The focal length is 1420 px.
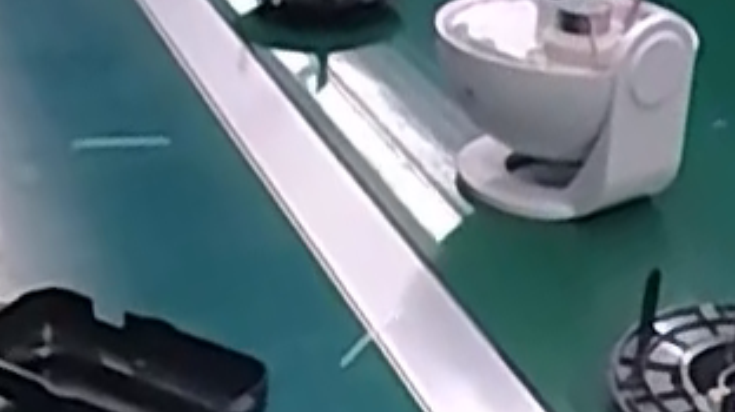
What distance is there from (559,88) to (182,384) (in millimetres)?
218

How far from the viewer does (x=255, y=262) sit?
1.937 ft

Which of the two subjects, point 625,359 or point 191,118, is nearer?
point 625,359

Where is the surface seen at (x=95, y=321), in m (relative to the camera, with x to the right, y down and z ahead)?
(-0.099, 0.042, 0.519)

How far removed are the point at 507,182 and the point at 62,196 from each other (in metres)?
0.213

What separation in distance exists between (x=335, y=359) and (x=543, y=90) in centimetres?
16.6

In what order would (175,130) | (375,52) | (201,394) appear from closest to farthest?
(201,394)
(175,130)
(375,52)

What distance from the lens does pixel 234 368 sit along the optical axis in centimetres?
50.0

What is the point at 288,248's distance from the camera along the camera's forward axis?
1.932 feet

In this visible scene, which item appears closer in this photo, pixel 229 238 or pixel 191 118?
pixel 229 238

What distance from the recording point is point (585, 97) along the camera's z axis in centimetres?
61.2

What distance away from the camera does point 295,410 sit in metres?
0.511

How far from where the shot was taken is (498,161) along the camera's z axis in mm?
683

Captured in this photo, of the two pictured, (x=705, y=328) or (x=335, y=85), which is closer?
(x=705, y=328)

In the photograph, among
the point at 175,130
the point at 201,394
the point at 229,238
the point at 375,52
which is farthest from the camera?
the point at 375,52

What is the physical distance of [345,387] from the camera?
522 millimetres

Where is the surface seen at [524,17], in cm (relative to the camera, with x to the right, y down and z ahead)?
(7.6, -9.1, 68.9)

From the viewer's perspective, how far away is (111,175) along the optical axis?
0.690 meters

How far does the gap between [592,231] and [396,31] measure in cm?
26.5

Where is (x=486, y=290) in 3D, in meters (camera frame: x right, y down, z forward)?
(0.058, 0.041, 0.691)

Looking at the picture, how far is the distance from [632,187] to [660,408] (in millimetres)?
161

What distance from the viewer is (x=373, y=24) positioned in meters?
0.866

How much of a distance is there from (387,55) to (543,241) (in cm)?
23.3
